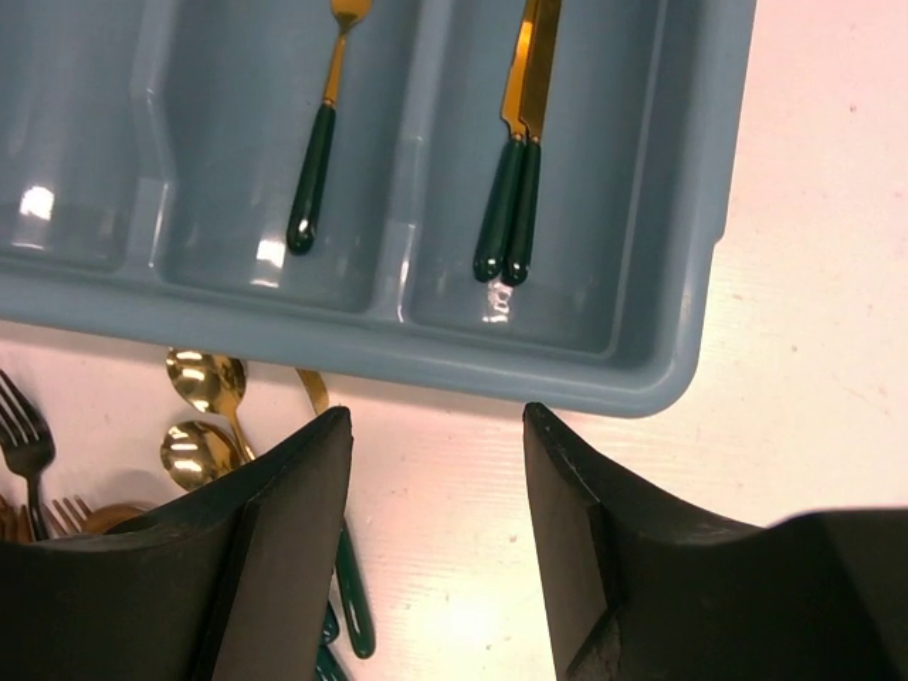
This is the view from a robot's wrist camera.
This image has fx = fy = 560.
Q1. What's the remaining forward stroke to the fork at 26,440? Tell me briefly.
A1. 3.0 inches forward.

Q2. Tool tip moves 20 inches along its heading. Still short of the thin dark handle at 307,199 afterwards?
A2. no

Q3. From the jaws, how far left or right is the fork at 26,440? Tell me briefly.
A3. Around 9.1 inches to the left.

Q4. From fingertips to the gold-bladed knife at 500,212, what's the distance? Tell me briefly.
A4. 7.6 inches, roughly.

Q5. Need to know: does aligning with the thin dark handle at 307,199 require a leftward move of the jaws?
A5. yes

